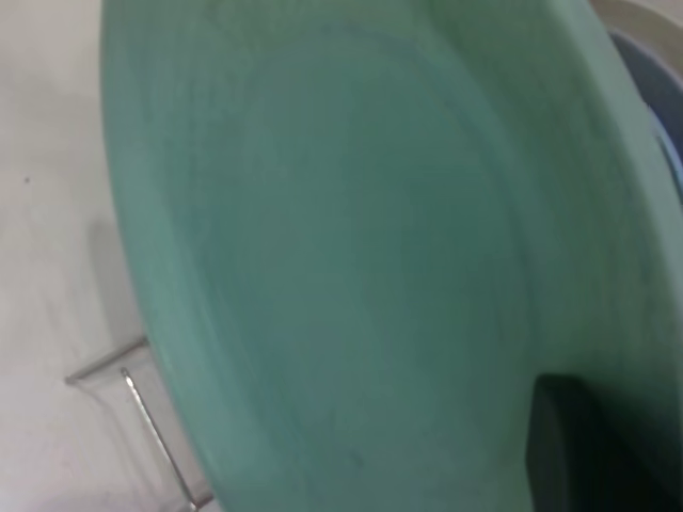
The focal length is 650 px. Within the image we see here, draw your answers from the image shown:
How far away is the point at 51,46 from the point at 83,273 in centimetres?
13.5

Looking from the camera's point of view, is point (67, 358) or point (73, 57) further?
point (73, 57)

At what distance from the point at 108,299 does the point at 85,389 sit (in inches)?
1.87

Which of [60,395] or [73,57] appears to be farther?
[73,57]

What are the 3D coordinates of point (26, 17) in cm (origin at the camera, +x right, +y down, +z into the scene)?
(-17.4, -13.8, 36.9)

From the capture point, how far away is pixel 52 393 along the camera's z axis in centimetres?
31.6

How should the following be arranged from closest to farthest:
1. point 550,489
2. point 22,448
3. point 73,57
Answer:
1. point 550,489
2. point 22,448
3. point 73,57

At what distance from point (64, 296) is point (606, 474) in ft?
0.981

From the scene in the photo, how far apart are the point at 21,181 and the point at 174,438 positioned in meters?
0.155

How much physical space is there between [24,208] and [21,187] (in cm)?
1.2

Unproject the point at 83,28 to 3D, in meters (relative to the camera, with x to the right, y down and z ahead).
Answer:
(-0.147, -0.136, 0.382)

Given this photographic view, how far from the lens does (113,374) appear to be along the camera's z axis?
33.1 centimetres

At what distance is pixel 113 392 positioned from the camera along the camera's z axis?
0.328 metres

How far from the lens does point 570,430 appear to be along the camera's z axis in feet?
0.335

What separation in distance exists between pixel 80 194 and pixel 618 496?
1.067 ft

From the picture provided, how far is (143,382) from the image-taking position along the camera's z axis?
0.335 metres

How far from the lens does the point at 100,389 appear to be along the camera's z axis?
326 mm

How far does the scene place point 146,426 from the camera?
1.084 feet

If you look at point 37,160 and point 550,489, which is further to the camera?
point 37,160

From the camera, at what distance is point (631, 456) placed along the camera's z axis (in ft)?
0.314

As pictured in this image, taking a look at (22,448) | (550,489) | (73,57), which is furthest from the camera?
(73,57)

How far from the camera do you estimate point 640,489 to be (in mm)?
87

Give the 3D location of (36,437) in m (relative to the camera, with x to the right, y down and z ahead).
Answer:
(-0.140, 0.083, 0.308)
